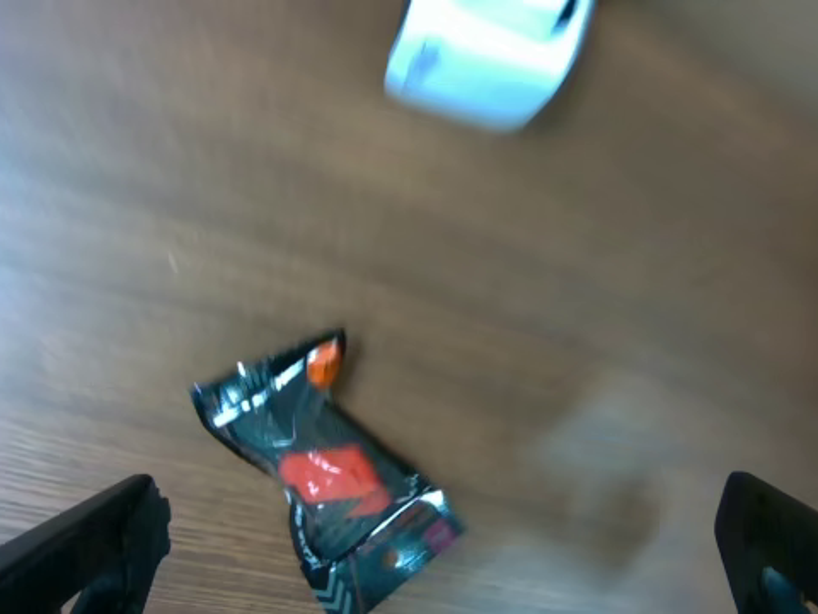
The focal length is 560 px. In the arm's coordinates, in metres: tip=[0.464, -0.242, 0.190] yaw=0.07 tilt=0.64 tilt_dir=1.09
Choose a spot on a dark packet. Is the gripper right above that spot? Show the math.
Dark packet: at (375, 522)
Spot straight below the gripper: (302, 405)
Offset right in the picture ≈ 0.040 m
Offset up in the picture ≈ -0.062 m
Picture right, in the arm's axes = (cos(yaw), sin(yaw)) = (cos(0.07), sin(0.07)) = (0.998, 0.070)
Picture up, in the arm's axes = (-sin(yaw), cos(yaw)) = (-0.070, 0.998)
Move = offset right × picture right + offset up × picture up = 0.040 × (0.998, 0.070) + (-0.062) × (-0.070, 0.998) = (0.044, -0.059) m
Target = tip + move = (0.464, -0.242) + (0.044, -0.059) = (0.508, -0.301) m
Length of the move = √(0.044² + (-0.059)²) = 0.074 m
Lined up (within 0.02 m)? 0.074 ≥ 0.02, so no
